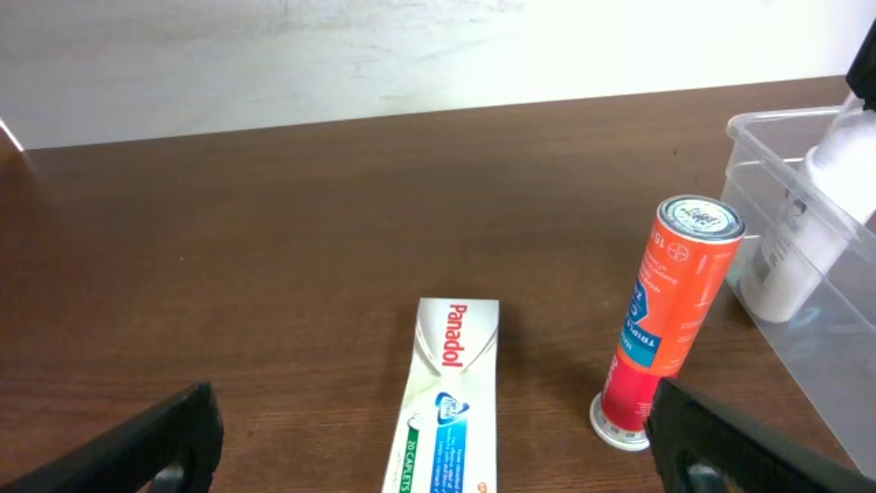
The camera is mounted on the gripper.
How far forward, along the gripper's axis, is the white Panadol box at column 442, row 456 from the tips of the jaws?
approx. 70 mm
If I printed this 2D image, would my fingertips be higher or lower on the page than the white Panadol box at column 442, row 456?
higher
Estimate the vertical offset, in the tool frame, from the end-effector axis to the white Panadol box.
down: 104 mm
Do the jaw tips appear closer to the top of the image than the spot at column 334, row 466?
yes
